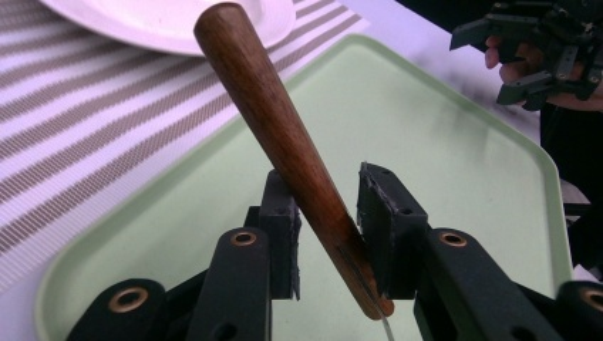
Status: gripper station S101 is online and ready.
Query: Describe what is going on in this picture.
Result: A black two-fingered gripper is holding a brown wooden handle above a pale green tray. Part of a white plate and a striped mat are at the upper left. At the upper right, a hand is visible with another black gripper mechanism.
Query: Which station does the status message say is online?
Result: S101
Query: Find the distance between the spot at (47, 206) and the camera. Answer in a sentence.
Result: The spot at (47, 206) sits 152 millimetres from the camera.
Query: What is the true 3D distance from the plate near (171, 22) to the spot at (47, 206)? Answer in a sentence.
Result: The 3D distance between the plate near (171, 22) and the spot at (47, 206) comes to 182 millimetres.
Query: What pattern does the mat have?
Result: Brownish-grey and white stripes
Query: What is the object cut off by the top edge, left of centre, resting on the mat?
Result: A white plate
